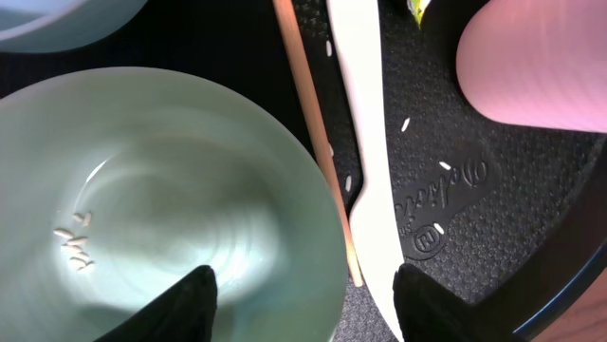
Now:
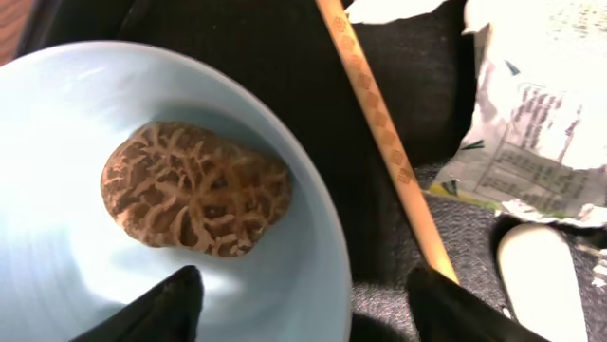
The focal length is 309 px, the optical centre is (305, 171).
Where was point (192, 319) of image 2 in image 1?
on the gripper
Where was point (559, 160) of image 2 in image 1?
out of view
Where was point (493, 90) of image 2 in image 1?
out of view
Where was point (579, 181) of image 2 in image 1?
out of view
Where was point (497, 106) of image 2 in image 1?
out of view
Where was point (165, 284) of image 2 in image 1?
on the gripper
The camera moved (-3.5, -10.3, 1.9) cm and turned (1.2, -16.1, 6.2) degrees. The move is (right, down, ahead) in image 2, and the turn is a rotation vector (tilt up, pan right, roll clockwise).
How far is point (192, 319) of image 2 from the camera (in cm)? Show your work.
Match in image 1: it moves with the camera, so can't triangulate
Depth by eye ≈ 8.6 cm
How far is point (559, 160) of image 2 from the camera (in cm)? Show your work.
Match in image 1: out of view, so can't triangulate
Depth by eye ≈ 8.2 cm
